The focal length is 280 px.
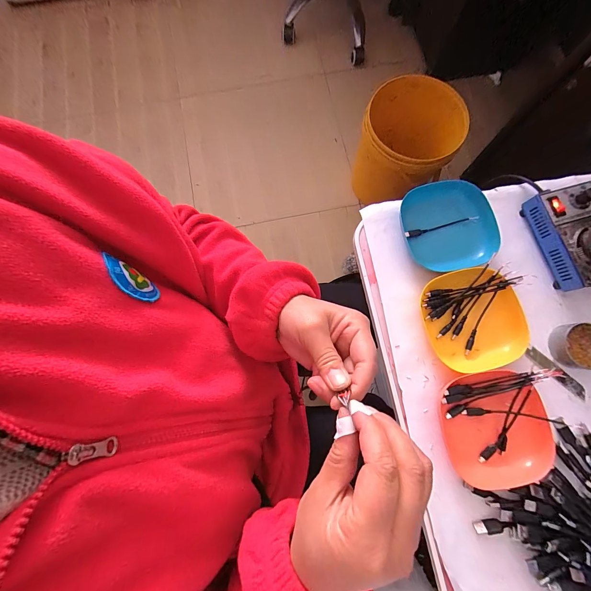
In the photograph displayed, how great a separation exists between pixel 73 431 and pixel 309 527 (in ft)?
0.509

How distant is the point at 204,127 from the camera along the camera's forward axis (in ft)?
3.788

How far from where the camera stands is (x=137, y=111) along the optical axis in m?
1.196

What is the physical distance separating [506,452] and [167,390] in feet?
1.422

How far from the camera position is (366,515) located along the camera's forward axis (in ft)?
0.505

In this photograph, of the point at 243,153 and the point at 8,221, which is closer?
the point at 8,221

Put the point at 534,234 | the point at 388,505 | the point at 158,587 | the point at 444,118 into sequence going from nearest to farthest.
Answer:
the point at 388,505, the point at 158,587, the point at 534,234, the point at 444,118

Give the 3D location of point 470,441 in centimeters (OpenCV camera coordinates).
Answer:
(23.8, 20.0, 38.2)

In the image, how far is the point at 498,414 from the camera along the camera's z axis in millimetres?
380

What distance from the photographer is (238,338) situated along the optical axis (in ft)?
0.924

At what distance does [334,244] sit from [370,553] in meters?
0.957

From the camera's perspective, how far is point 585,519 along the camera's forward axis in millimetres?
341

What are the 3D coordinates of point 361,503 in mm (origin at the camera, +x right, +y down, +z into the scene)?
(37, 116, 157)

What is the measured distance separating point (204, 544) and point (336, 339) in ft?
0.620

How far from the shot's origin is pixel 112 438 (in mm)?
178

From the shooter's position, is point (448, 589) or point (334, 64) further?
point (334, 64)

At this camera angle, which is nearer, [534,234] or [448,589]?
[448,589]

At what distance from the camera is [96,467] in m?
0.167

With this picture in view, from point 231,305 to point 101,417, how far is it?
13.8cm

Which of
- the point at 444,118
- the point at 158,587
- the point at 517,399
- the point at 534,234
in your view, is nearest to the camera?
the point at 158,587

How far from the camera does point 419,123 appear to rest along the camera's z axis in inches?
34.96

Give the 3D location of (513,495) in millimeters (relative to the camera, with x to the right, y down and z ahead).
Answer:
(281, 258, 361)

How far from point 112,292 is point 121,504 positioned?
13.5cm
